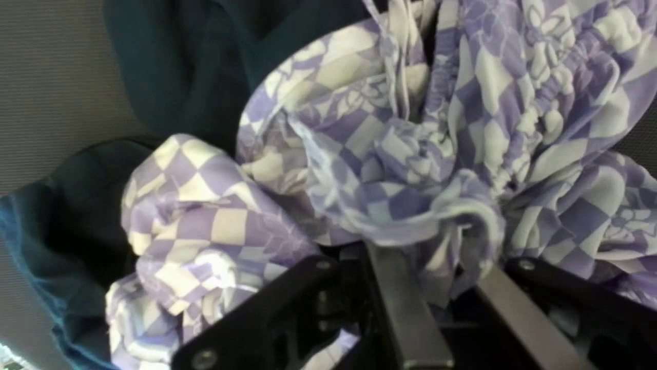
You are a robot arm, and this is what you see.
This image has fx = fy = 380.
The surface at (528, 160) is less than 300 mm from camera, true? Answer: Yes.
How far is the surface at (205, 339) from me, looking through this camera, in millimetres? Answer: About 86 mm.
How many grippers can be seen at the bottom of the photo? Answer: There is one gripper.
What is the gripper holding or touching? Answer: Patterned fabric
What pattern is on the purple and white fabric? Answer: Checkered, with flower outlines
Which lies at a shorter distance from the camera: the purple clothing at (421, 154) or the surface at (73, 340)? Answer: The purple clothing at (421, 154).
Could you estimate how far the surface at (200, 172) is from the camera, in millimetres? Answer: About 147 mm.
